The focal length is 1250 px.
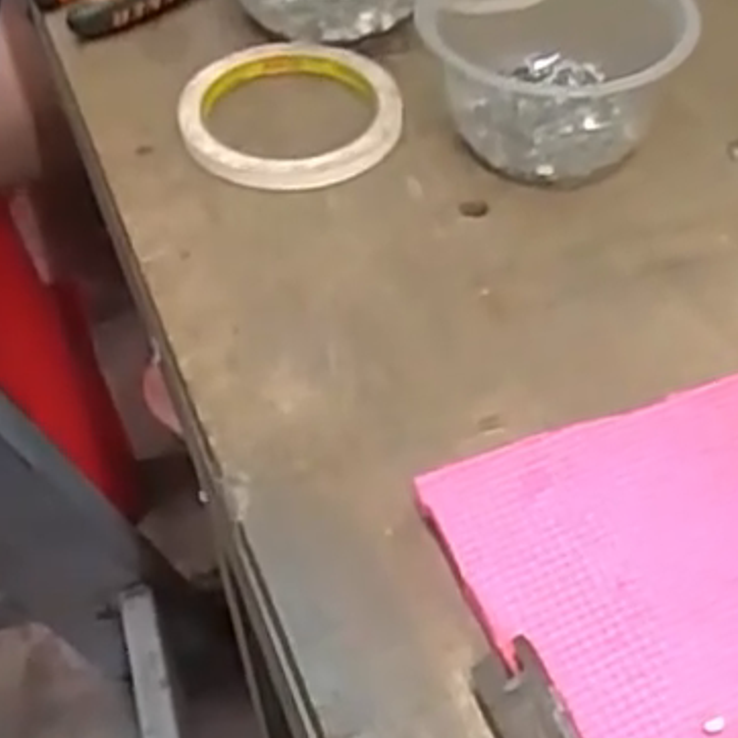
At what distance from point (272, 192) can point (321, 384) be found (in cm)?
10.9

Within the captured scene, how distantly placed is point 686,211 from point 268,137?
18.3 centimetres

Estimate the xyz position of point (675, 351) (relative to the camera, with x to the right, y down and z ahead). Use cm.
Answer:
(11.8, -0.7, 47.2)

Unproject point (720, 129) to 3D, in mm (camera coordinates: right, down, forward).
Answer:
(158, -107, 552)

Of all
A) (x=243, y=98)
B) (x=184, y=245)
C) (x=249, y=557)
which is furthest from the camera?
(x=243, y=98)

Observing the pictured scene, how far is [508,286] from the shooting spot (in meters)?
0.501

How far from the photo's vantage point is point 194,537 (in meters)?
1.279

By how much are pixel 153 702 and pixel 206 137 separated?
1.829 feet

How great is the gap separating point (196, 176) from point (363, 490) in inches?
7.16

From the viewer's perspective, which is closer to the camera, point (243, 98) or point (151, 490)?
point (243, 98)

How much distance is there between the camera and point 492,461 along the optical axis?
1.381 feet

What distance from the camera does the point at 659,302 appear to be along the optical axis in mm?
487

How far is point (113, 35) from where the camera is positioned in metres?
0.616

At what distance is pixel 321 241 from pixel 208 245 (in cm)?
4.6

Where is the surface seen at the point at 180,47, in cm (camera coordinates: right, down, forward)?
(-8.8, -15.2, 60.9)

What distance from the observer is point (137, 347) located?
1.374 meters

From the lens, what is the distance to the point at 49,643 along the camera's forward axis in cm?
121.5

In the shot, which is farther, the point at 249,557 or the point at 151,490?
the point at 151,490

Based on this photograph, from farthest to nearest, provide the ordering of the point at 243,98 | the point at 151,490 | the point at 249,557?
the point at 151,490, the point at 243,98, the point at 249,557

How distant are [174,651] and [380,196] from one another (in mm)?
736

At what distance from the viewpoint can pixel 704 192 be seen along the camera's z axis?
52.5cm

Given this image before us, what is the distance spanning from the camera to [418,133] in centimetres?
57.2
